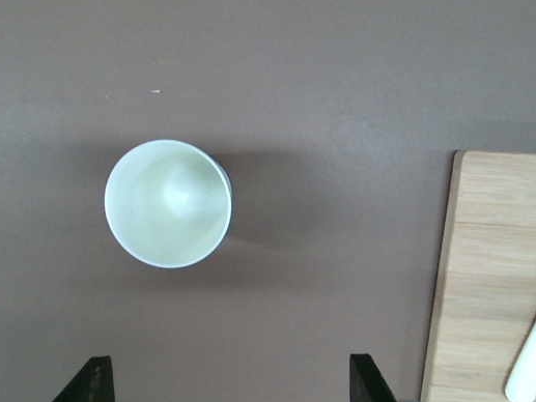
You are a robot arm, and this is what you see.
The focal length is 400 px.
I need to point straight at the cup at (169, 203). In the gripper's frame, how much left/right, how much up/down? left: 57 mm, up: 51 mm
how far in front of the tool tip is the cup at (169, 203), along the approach 159 mm
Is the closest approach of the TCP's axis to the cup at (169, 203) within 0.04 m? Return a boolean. false
